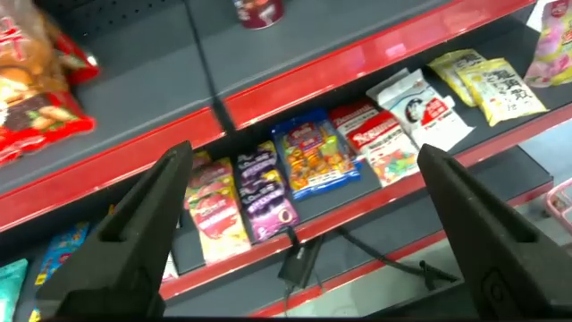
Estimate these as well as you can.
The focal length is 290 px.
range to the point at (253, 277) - 1003mm
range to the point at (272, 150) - 774mm
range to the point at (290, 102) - 354mm
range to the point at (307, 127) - 771mm
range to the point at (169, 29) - 472mm
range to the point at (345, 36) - 342mm
